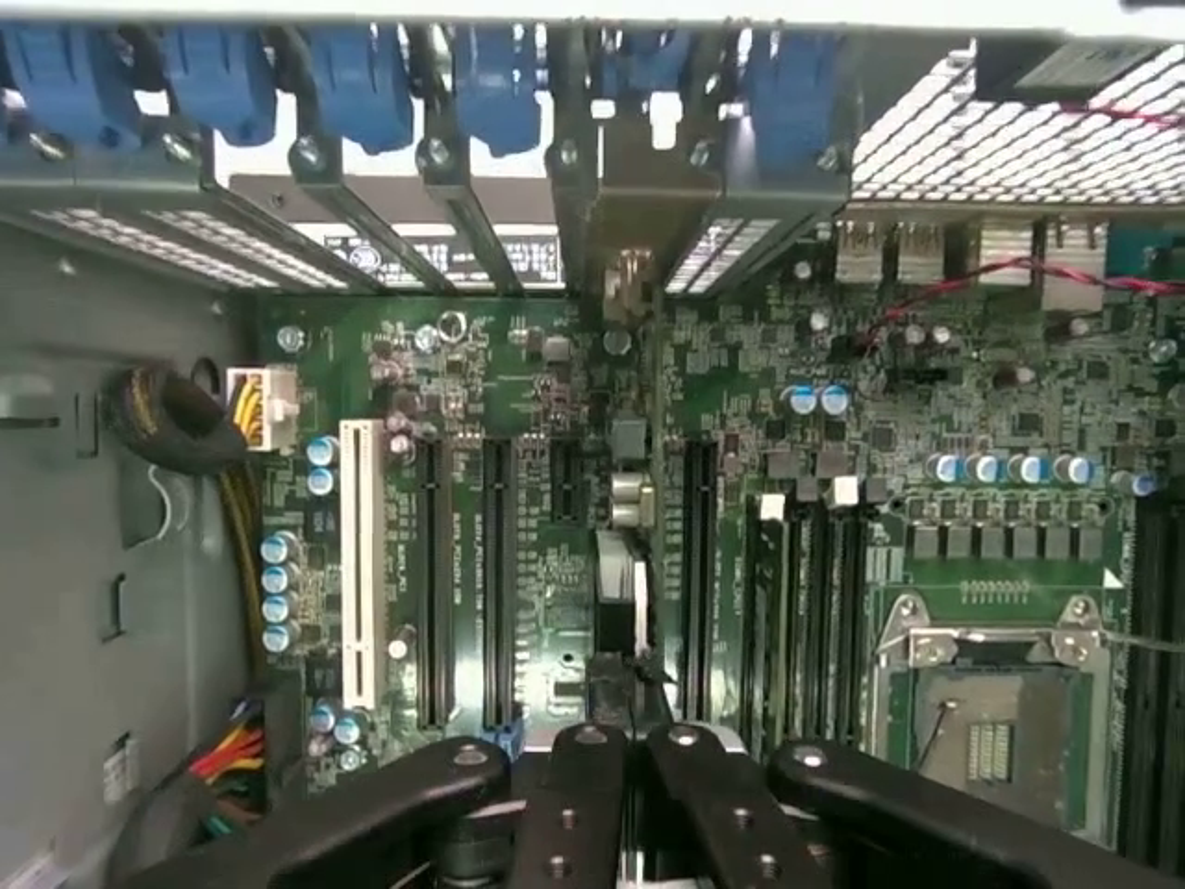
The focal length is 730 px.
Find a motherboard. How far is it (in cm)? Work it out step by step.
Location: (865, 547)
Edges: (264, 505), (1133, 564)
Size in pixels = sqrt((1133 - 264)^2 + (564 - 505)^2) = 871 px
Actual size ≈ 27.4 cm
Depth = focal length * actual size / size in pixels = 730 * 27.4 / 871 = 23.0 cm
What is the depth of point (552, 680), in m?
0.230
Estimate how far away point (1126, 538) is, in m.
0.229
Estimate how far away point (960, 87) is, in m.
0.118
